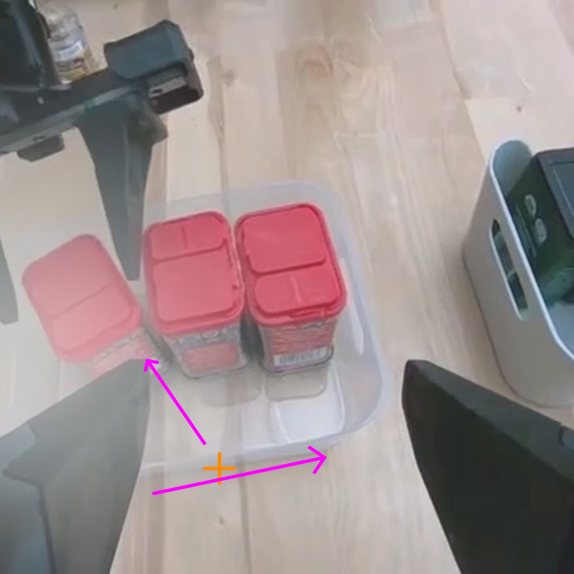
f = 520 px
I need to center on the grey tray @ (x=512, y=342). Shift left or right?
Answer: Hmm, right.
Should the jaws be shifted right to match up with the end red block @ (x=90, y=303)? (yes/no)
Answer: no
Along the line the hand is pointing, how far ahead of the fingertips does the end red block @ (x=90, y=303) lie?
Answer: Approximately 14.4 centimeters.
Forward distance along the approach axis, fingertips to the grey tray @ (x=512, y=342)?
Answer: Roughly 15.8 centimeters.
